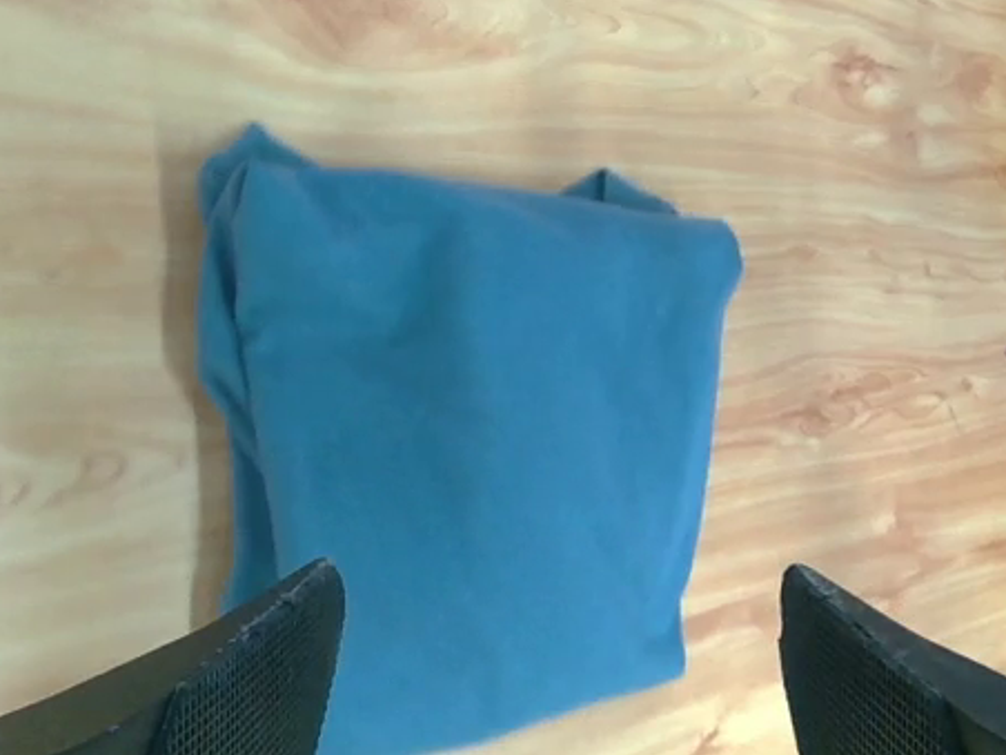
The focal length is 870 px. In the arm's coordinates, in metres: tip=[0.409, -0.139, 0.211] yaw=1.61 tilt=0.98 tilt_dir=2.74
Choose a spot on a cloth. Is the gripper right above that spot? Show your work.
Cloth: at (464, 377)
Going straight down, the gripper lands at: (292, 523)
Offset right in the image ≈ 0.060 m
Offset up in the image ≈ 0.051 m
Image right, in the arm's axes = (cos(yaw), sin(yaw)) = (cos(1.61), sin(1.61)) = (-0.039, 0.999)
Image up, in the arm's axes = (-sin(yaw), cos(yaw)) = (-0.999, -0.039)
Move = offset right × image right + offset up × image up = 0.060 × (-0.039, 0.999) + 0.051 × (-0.999, -0.039) = (-0.053, 0.058) m
Target = tip + move = (0.409, -0.139) + (-0.053, 0.058) = (0.356, -0.081) m
Length of the move = √((-0.053)² + 0.058²) = 0.079 m
Lined up (within 0.02 m)? 0.079 ≥ 0.02, so no
